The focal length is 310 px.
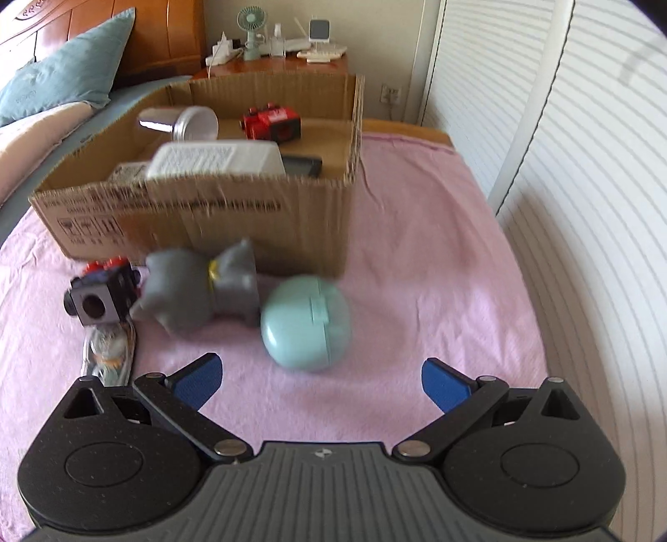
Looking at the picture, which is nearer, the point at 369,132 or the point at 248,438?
the point at 248,438

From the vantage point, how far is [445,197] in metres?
0.270

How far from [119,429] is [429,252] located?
224 millimetres

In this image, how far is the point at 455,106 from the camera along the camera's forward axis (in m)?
0.782

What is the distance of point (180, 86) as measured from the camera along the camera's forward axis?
0.306 meters

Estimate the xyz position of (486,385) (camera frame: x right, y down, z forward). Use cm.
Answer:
(4.9, 3.0, 8.0)

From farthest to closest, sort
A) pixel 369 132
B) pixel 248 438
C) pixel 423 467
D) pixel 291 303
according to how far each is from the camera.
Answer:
pixel 369 132 → pixel 291 303 → pixel 248 438 → pixel 423 467

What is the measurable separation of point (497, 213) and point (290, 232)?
21.27 inches

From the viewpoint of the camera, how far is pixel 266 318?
17.0 centimetres

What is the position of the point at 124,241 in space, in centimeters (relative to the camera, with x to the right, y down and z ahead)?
(-14.2, -3.2, 18.9)

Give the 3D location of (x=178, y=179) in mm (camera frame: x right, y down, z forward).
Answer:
(-76, -57, 145)

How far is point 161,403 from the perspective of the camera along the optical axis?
0.070m

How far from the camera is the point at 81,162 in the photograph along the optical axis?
8.15 inches

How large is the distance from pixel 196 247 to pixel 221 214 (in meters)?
0.036

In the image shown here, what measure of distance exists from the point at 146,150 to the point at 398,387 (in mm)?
356

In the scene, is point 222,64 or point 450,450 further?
point 222,64

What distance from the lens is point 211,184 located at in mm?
148

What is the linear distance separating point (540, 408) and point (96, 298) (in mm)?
214

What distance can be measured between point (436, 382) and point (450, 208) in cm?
19.5

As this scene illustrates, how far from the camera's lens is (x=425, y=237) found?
238mm

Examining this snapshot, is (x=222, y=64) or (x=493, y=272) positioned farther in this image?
(x=222, y=64)

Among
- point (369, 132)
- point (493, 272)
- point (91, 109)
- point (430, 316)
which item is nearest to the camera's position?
point (430, 316)

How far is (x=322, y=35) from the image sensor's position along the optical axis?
0.750 m
